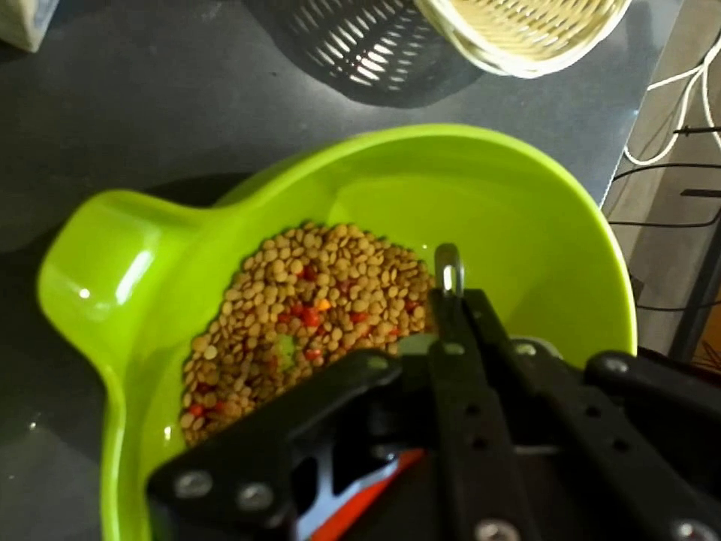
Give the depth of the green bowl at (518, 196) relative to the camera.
I'd say 7.9 inches.

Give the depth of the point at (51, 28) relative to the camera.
I'd say 7.1 inches.

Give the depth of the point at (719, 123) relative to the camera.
I'd say 69.8 inches.

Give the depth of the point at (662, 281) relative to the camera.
I'd say 68.9 inches.

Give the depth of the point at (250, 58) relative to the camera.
I'd say 8.3 inches.

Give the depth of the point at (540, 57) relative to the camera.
I'd say 8.6 inches.

